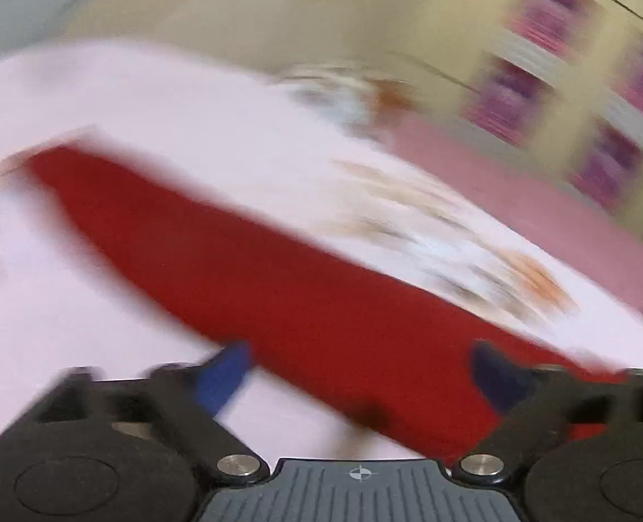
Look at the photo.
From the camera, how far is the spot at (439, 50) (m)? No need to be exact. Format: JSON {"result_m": 2.17}
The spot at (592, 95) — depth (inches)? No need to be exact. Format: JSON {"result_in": 73}
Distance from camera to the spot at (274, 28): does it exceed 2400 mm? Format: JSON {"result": false}
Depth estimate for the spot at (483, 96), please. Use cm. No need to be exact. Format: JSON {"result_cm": 218}
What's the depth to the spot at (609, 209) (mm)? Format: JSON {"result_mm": 2077}
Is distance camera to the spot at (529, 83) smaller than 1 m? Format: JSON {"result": false}
